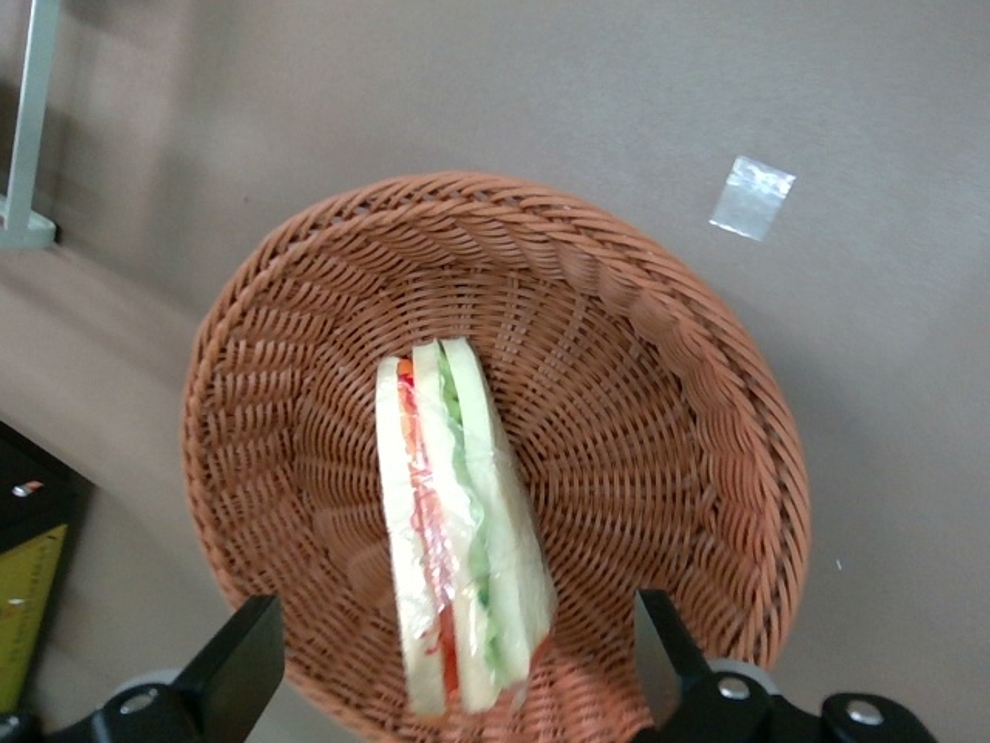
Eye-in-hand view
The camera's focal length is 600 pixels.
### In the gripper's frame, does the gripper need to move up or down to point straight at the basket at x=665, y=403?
Up

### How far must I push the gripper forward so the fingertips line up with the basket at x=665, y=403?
Around 12.1 centimetres

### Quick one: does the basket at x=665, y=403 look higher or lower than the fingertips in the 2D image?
Higher

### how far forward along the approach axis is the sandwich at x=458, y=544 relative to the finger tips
Around 5.9 centimetres

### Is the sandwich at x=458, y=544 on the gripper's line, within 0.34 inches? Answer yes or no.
No

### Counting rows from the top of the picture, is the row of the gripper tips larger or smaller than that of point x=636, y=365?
Larger

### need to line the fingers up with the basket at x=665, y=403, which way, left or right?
Right

